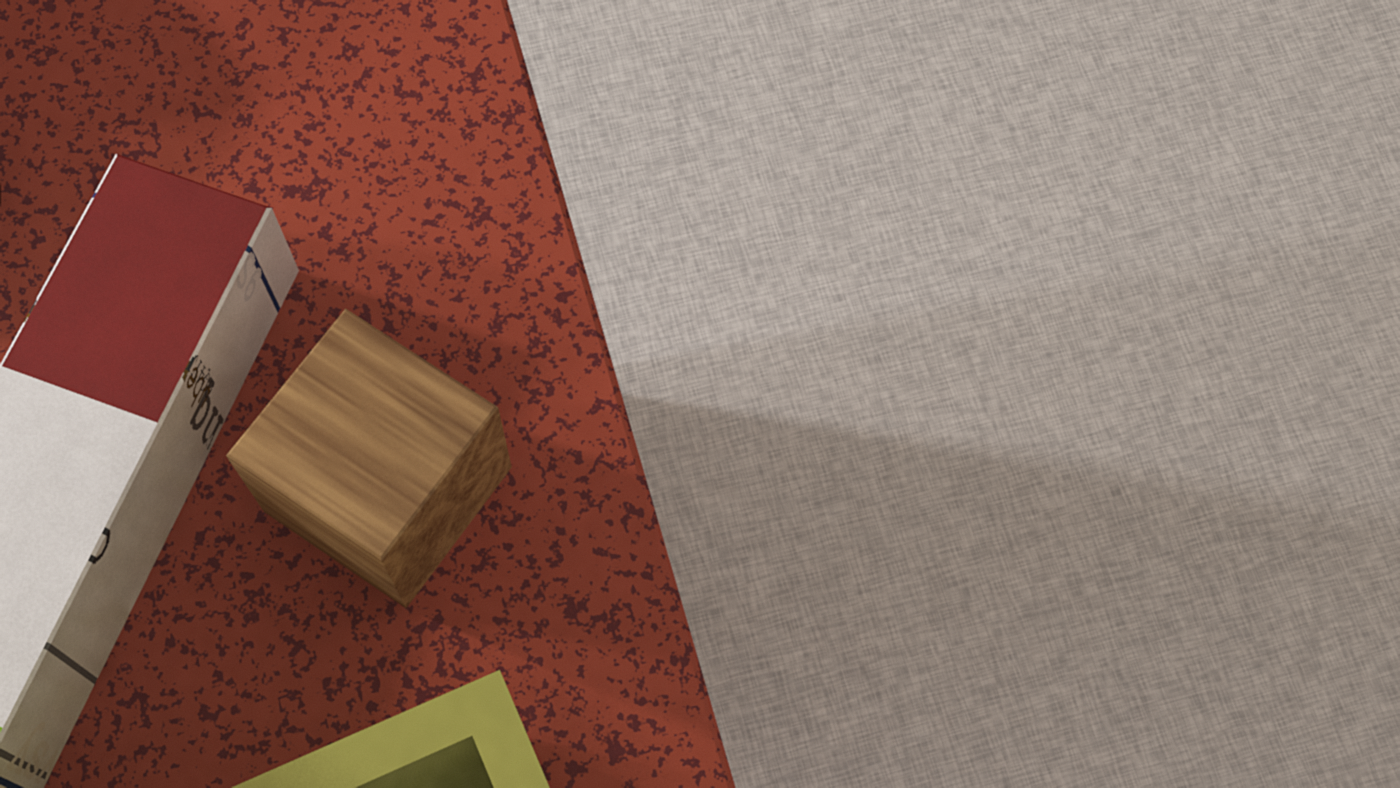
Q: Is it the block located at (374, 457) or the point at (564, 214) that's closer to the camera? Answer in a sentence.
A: Measured from the camera, the closer of the block located at (374, 457) and the point at (564, 214) is the block located at (374, 457).
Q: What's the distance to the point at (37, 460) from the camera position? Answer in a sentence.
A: The point at (37, 460) is at a depth of 416 millimetres.
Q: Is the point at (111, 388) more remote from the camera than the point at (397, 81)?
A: no
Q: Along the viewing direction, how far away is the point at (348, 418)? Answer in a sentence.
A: From the viewpoint of this photo, the point at (348, 418) is 415 millimetres away.
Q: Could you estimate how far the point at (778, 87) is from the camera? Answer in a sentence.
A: Seen from the camera, the point at (778, 87) lies at a depth of 1528 millimetres.
